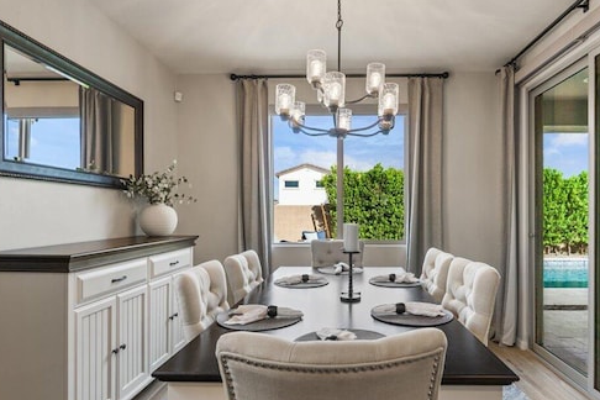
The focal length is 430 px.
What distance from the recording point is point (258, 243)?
4.38 m

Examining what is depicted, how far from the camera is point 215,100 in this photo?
4.63 metres

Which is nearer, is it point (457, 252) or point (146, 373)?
point (146, 373)

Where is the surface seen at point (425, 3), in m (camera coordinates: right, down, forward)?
(0.89, -1.38, 3.01)

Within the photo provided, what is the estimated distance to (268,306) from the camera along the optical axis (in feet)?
6.04

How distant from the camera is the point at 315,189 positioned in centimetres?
465

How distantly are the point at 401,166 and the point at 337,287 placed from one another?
2.40 metres

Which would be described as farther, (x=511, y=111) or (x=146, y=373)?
(x=511, y=111)

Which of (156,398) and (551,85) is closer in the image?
(156,398)

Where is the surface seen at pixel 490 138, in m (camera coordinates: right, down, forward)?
(1.98, -0.63, 4.31)

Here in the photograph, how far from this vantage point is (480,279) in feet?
5.94

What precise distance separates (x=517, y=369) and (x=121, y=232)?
333cm

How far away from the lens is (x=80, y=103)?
9.96ft

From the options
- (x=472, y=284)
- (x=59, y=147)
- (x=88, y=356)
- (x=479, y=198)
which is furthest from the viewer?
(x=479, y=198)

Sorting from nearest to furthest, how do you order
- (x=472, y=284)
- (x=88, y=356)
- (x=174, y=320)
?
(x=472, y=284) → (x=88, y=356) → (x=174, y=320)

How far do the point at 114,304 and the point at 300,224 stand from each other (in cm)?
239

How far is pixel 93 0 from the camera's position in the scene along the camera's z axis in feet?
10.4

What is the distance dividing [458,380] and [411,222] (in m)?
3.17

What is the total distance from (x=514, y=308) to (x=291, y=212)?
2.40 m

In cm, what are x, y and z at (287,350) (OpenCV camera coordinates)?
(-3, 31, 86)

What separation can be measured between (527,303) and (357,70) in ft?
9.20

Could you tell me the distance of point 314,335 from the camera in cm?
147

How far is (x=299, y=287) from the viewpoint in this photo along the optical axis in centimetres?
247
